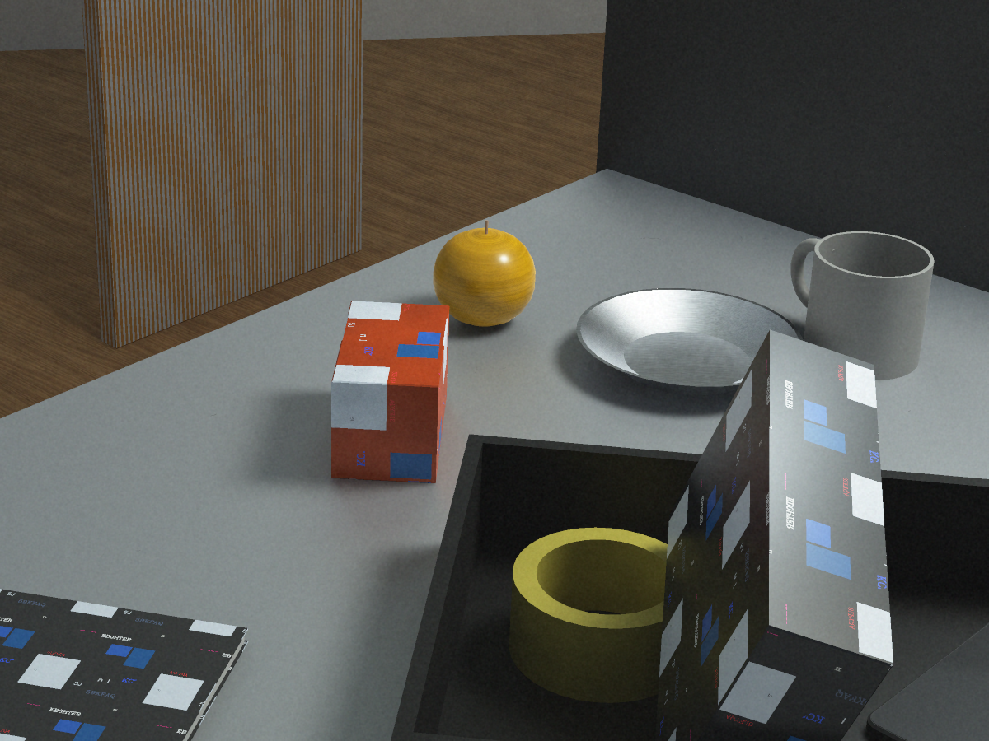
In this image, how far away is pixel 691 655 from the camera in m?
0.959

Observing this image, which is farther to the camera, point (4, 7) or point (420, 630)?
point (4, 7)

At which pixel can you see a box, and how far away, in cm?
[780, 559], 88.3 cm

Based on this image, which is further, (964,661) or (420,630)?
(964,661)

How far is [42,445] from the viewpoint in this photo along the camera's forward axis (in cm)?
128.6

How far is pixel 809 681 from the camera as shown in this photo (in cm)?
86.6

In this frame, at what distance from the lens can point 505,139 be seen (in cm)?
403.1

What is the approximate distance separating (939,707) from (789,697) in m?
0.206

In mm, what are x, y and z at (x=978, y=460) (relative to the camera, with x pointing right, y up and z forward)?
(326, -61, 1317)

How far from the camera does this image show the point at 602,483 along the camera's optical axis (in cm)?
116.0

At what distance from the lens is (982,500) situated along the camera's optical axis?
3.732 ft

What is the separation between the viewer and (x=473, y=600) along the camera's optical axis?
44.73 inches

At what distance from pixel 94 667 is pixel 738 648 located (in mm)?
369

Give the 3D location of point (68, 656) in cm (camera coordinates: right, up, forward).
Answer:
(-23.1, -15.5, 106.0)

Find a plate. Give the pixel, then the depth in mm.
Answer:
(680, 337), 1460 mm

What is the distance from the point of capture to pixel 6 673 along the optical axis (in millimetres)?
1044

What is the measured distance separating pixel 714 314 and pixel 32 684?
638mm

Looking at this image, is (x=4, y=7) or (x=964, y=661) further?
(x=4, y=7)

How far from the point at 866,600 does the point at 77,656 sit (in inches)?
17.14
